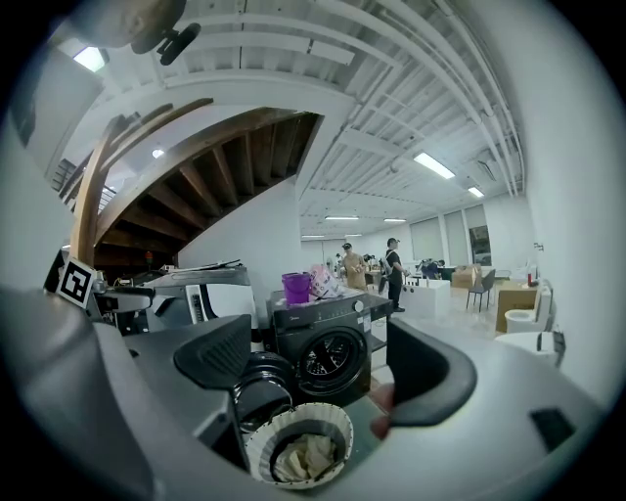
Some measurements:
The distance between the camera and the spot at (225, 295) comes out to 0.7 m.
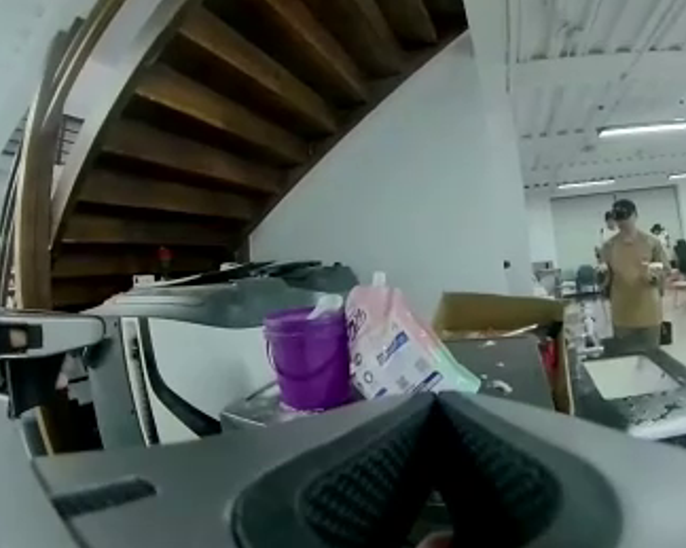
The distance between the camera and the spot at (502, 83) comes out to 1.9 m.
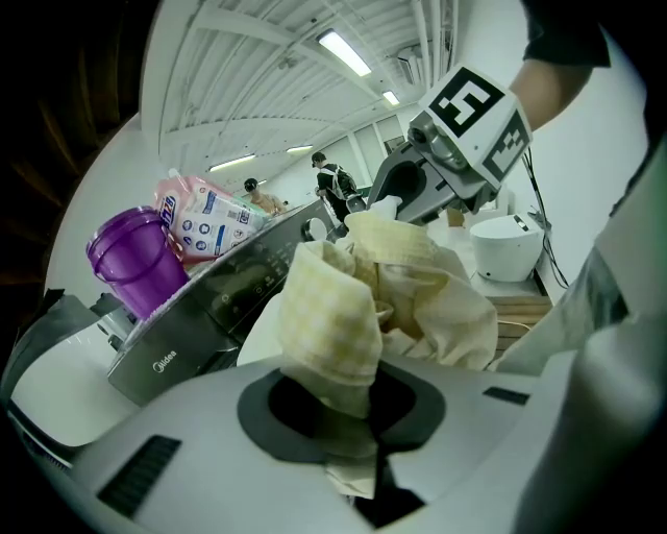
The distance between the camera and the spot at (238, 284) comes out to 0.2 m.
